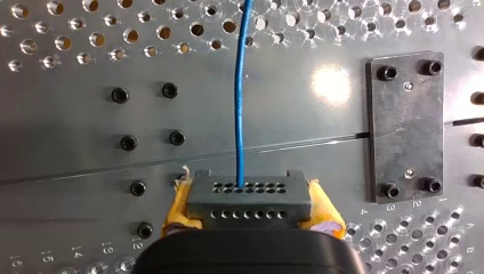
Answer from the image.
how far away is the dark bolted plate near (404, 125) from the dark connector block near (245, 198)
Give it in centimeters. Roughly is fine. Digits only.

16

longest dimension the dark bolted plate near (404, 125)
Give it in centimeters. Roughly is fine. Digits only.

10

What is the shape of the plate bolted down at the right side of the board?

Rectangular

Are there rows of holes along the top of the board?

Yes, there are.

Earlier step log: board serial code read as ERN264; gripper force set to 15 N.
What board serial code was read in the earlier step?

The board serial code was read as ERN264.

Which is closer to the camera if you compare the dark bolted plate near (404, 125) and the dark connector block near (245, 198)?

dark connector block

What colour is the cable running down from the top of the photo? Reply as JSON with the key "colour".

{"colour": "blue"}

